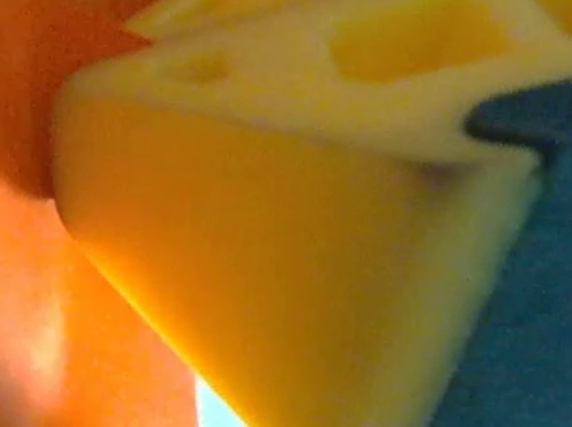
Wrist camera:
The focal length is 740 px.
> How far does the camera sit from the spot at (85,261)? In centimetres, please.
Approximately 7 cm.
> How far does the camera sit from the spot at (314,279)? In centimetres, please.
Approximately 5 cm.
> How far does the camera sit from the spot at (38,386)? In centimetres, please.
Approximately 7 cm.
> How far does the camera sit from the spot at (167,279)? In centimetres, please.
Approximately 6 cm.
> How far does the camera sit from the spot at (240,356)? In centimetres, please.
Approximately 6 cm.
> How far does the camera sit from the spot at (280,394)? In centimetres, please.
Approximately 5 cm.
